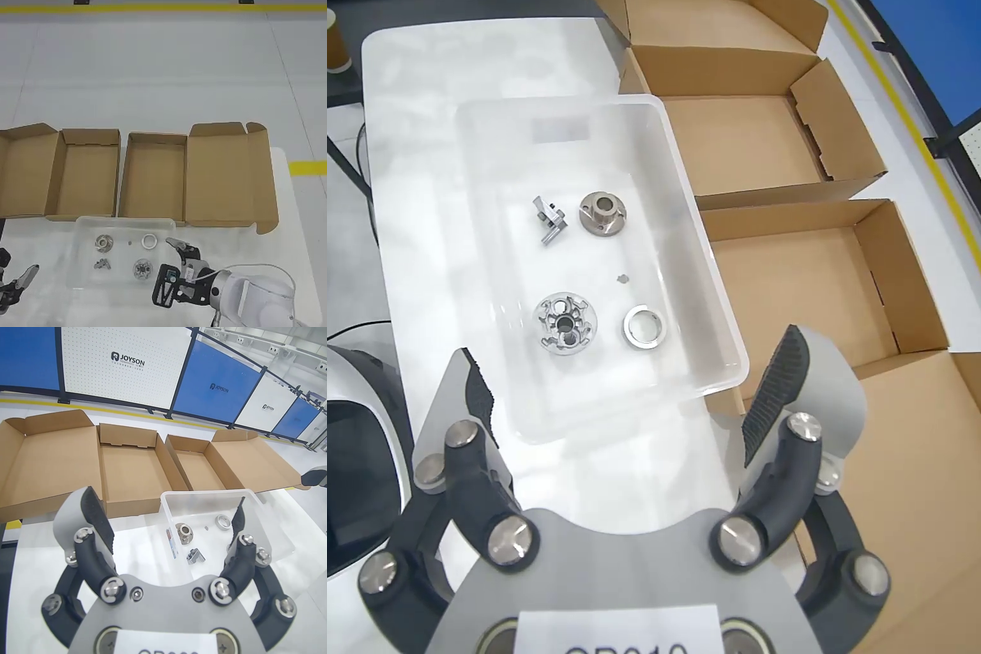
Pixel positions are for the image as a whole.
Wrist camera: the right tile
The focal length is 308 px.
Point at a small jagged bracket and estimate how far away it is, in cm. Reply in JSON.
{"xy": [551, 222], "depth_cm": 34.2}
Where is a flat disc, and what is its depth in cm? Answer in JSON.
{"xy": [566, 321], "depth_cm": 28.3}
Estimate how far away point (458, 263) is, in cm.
31.0
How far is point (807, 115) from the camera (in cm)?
46.1
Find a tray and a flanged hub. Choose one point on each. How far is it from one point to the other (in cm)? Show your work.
Tray: pixel (679, 171), depth ≈ 29.5 cm
Flanged hub: pixel (601, 214), depth ≈ 34.6 cm
Offset in the image plane ≈ 8.6 cm
Depth offset = 34.6 - 29.5 = 5.1 cm
Distance = √(offset in the image plane² + depth offset²) = √(8.6² + 5.1²) = 10.0 cm
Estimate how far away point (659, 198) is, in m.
0.350
